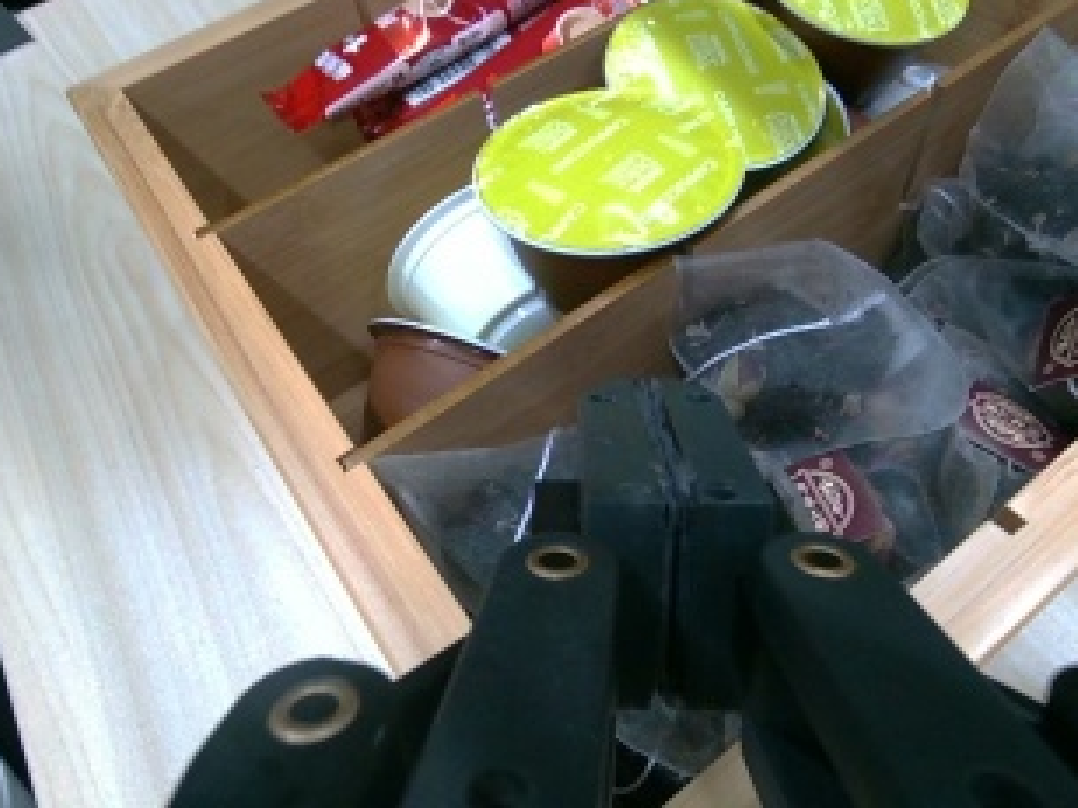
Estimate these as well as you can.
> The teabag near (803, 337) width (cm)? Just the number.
4.5
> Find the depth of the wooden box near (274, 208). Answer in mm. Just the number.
161
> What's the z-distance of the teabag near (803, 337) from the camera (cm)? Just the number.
13.9
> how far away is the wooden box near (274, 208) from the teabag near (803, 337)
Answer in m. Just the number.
0.112
